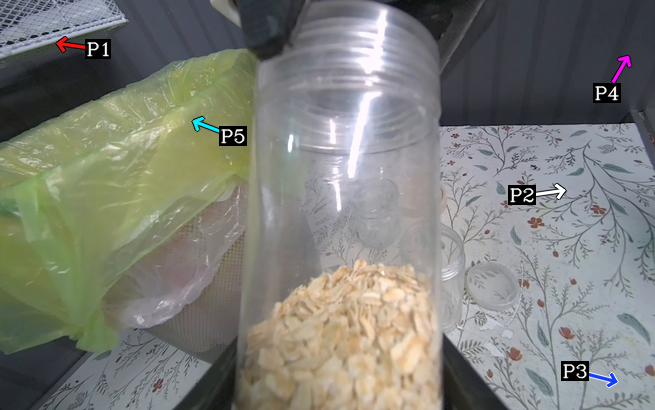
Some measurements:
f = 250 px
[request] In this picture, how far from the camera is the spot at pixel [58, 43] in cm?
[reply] 31.0
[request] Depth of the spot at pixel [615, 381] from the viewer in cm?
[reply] 21.8
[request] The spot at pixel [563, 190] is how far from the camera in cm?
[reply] 36.6
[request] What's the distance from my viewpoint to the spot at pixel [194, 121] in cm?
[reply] 16.7
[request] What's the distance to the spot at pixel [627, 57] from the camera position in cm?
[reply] 39.3
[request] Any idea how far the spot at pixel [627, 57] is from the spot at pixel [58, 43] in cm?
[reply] 82.1
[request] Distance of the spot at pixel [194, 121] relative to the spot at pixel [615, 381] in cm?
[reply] 40.0
